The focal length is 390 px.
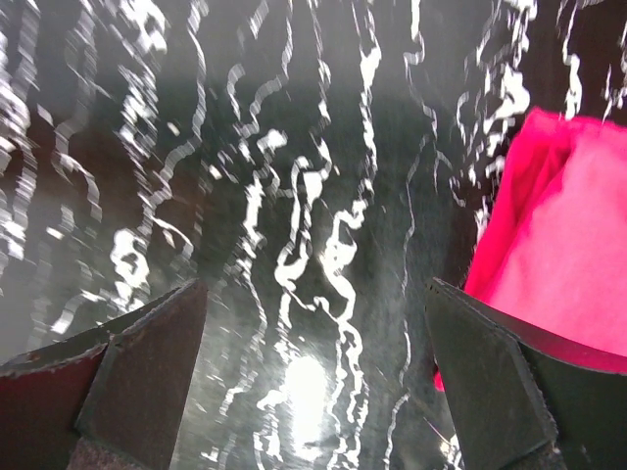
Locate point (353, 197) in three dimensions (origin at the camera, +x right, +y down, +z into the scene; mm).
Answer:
(29, -34, 316)

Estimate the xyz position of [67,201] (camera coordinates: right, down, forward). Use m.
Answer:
(-0.201, -0.031, 0.305)

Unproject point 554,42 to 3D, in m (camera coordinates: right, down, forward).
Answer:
(0.203, -0.169, 0.326)

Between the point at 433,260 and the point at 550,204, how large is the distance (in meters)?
0.099

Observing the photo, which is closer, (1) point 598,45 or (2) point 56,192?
(2) point 56,192

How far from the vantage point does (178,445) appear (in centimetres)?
30.6

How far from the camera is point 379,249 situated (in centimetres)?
31.6

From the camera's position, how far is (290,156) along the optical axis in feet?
1.030

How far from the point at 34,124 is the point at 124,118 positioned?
0.235 feet

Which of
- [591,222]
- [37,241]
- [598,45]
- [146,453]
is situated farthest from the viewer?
[598,45]

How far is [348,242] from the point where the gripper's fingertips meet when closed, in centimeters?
16.9

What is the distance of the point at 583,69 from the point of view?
32.6 cm

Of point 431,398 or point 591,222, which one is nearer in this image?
point 591,222

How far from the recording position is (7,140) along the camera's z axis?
0.304 metres

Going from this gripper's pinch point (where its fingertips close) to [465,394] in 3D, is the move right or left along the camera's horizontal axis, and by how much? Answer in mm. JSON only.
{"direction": "right", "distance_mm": 45}

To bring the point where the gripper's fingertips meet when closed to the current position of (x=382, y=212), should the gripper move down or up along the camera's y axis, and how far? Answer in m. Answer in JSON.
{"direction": "up", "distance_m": 0.041}

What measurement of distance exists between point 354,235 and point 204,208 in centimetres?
12.4

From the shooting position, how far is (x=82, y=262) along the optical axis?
1.000 feet

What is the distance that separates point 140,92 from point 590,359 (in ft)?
1.110

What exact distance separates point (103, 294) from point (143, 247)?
49 millimetres

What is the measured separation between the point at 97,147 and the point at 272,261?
0.554 ft

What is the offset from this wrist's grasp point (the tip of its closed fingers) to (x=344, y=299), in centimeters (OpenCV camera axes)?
(2.4, 3.0, 16.5)

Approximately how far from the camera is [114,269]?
0.306 meters

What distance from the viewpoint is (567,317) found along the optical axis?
266mm

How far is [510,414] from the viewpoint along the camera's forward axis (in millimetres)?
85

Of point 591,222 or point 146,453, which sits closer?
point 146,453

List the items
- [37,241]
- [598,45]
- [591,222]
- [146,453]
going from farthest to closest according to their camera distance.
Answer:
[598,45] > [37,241] > [591,222] > [146,453]
